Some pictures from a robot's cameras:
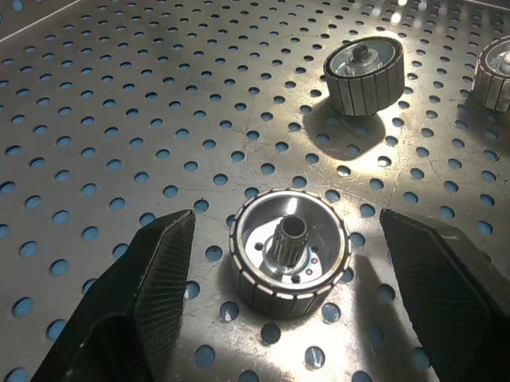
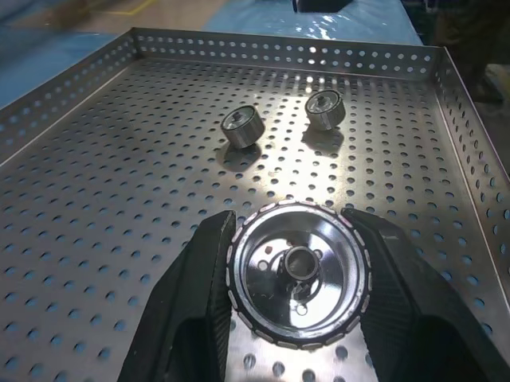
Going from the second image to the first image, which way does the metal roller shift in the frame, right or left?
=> right
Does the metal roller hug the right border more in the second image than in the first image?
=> no
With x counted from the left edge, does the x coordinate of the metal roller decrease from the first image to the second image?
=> yes
